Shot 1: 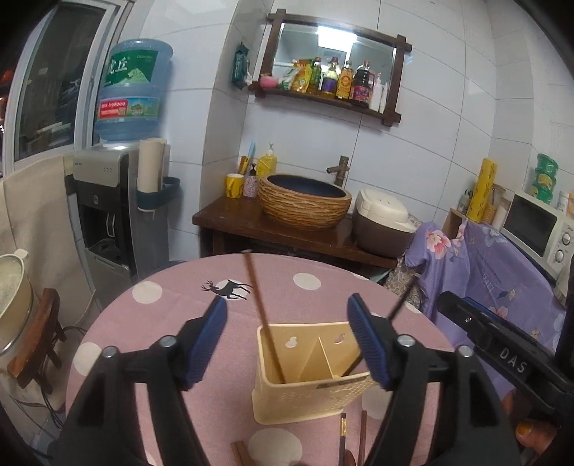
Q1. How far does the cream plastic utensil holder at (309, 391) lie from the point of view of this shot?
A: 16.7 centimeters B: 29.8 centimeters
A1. A

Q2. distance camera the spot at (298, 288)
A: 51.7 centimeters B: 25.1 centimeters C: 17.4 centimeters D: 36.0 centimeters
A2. A

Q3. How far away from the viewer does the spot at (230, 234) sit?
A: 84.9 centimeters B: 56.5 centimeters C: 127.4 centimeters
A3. A

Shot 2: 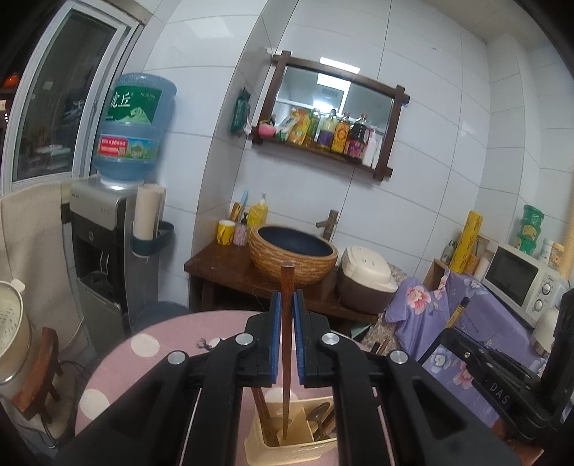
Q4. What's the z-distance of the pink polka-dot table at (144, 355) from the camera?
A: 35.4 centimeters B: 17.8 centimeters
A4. A

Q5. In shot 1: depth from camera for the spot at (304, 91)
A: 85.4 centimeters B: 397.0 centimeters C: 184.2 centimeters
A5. A

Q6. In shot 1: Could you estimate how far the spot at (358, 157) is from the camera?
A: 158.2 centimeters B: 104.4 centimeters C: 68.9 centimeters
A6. B

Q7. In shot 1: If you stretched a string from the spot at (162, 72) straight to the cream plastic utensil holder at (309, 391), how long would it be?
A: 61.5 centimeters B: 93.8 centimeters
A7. B

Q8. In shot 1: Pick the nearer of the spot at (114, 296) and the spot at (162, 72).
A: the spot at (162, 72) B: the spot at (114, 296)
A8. A

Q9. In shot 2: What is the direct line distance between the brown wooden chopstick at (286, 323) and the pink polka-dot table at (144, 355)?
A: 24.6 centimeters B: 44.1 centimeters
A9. B

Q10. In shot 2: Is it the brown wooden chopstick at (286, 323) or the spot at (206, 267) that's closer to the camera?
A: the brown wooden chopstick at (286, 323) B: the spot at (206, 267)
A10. A

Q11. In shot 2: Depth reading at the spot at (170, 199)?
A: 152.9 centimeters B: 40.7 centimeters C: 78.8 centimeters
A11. C

